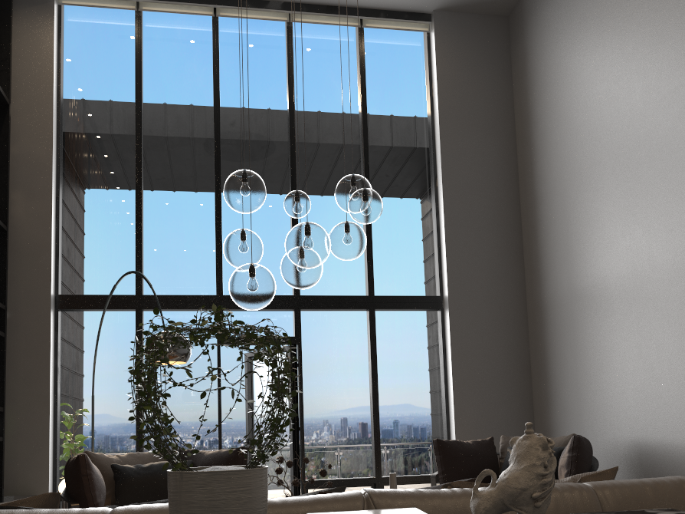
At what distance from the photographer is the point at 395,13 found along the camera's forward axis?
8560mm

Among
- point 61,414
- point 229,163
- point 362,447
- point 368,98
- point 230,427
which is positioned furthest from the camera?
point 230,427

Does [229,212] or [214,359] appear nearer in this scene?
[214,359]

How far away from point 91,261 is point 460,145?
441 cm

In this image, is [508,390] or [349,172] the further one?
[349,172]

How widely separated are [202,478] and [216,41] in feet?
24.6

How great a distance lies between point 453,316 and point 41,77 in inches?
202

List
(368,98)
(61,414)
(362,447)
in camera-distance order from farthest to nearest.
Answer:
1. (368,98)
2. (362,447)
3. (61,414)

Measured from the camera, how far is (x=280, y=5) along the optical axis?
327 inches

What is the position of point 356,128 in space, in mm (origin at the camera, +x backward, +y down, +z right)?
(-8309, -1500, 167)

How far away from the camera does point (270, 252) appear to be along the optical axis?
7719 millimetres

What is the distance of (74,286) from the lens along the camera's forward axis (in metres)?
7.21

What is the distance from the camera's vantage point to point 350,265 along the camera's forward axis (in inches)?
309

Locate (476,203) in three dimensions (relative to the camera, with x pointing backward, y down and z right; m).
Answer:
(-8.05, -0.61, 1.56)

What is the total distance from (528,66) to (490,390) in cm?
374

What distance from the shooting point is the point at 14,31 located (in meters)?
7.55

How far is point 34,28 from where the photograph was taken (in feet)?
24.9

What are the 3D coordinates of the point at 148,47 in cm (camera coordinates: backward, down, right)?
(-807, -235, -222)

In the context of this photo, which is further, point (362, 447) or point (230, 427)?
point (230, 427)

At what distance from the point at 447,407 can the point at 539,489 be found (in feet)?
20.5

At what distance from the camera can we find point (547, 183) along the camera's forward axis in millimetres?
7537

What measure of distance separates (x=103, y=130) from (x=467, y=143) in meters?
4.16

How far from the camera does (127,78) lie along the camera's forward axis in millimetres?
7928
